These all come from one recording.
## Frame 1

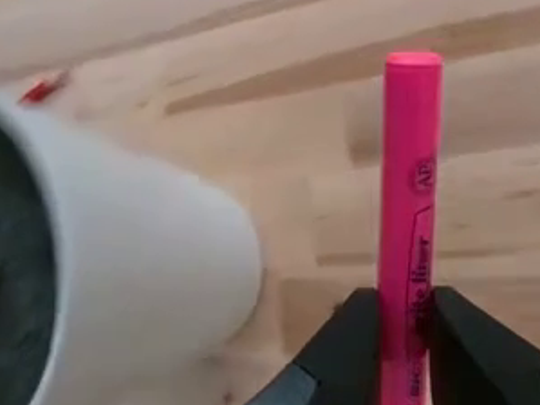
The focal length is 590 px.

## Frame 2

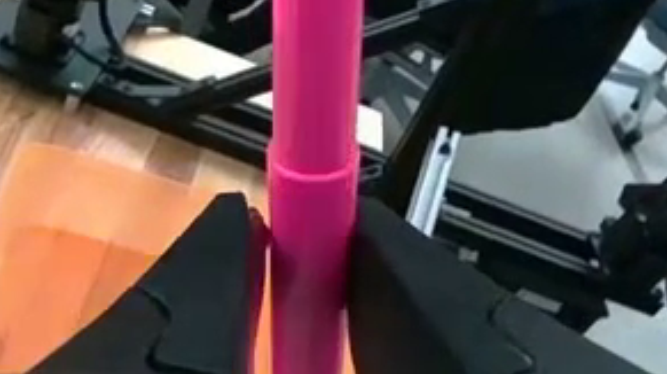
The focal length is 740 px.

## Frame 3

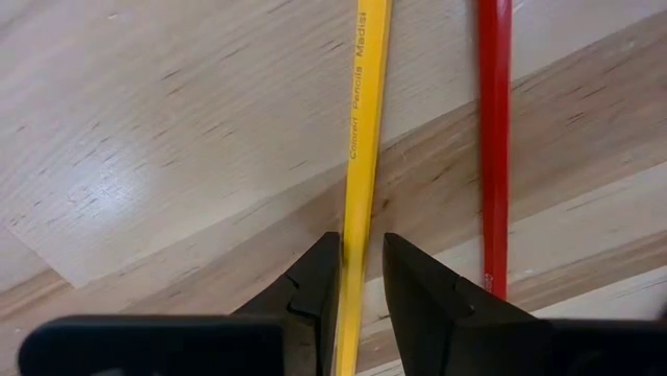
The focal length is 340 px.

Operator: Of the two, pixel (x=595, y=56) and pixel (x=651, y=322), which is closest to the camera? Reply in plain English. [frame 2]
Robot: Pixel (x=595, y=56) is in front.
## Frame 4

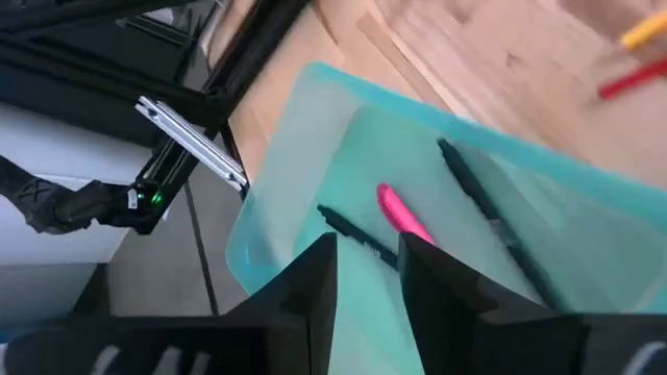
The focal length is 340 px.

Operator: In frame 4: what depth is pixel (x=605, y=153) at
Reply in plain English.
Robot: It's roughly 185 mm from the lens.
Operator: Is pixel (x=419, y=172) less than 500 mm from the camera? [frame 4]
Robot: Yes.
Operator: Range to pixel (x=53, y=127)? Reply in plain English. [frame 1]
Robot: Depth: 210 mm.
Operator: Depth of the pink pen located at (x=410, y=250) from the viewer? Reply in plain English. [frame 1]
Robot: Roughly 99 mm from the viewpoint.
